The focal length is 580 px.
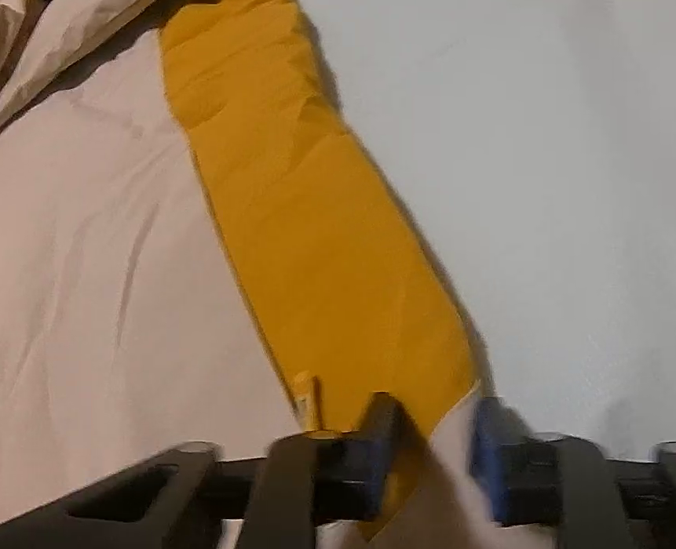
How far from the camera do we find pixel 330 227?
0.649ft

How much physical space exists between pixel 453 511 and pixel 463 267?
8.3 centimetres

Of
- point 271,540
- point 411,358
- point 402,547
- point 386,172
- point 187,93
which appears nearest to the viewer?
point 271,540

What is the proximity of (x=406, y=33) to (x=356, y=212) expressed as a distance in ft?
0.376

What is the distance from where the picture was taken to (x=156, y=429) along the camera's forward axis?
193 mm

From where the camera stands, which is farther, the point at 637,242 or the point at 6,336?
the point at 6,336

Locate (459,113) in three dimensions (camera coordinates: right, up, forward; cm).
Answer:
(4.7, 6.4, 22.2)

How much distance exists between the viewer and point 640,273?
16.2 cm

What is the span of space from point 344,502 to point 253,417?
0.305ft

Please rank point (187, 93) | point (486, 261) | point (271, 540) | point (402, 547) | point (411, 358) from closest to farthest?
point (271, 540) → point (402, 547) → point (411, 358) → point (486, 261) → point (187, 93)

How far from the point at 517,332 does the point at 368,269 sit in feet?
0.163

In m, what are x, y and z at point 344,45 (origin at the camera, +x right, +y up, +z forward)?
(0.000, 0.111, 0.271)

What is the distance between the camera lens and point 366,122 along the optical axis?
9.37 inches

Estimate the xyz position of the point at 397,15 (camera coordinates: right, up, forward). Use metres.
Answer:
(0.026, 0.128, 0.270)

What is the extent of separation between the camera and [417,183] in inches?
8.33

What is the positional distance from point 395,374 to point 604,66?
0.151m

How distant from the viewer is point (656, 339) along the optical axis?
151 millimetres

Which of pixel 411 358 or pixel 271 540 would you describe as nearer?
pixel 271 540

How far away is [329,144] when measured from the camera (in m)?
0.218

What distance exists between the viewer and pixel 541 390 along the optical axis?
157 millimetres

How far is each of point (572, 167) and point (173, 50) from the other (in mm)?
235

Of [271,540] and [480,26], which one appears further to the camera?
[480,26]

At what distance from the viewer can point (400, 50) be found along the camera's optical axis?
0.835 ft
